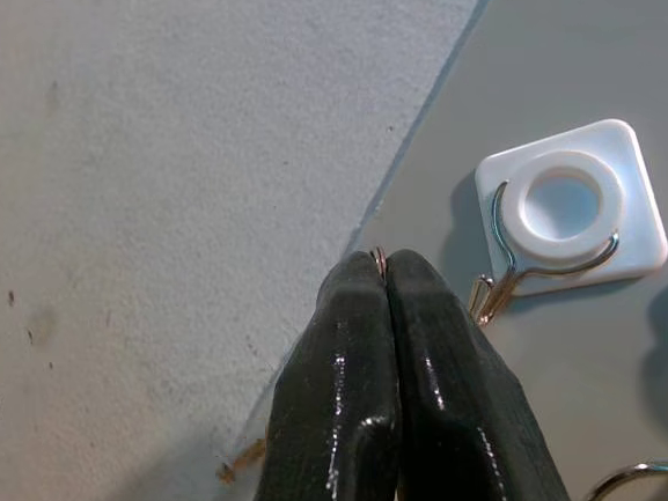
Operator: Compare the depth of the surface at (281, 307) and the surface at (660, 210). Which is farther? Answer in a sentence.
Robot: The surface at (281, 307) is the more distant one.
Operator: So how far is the surface at (129, 440) from the surface at (177, 267)? A rough figure will do. Tell me briefly.
Robot: roughly 8 centimeters
Operator: Depth estimate for the surface at (151, 478), please. A rough figure will do. Answer in a sentence.
Robot: That's 20 centimeters.
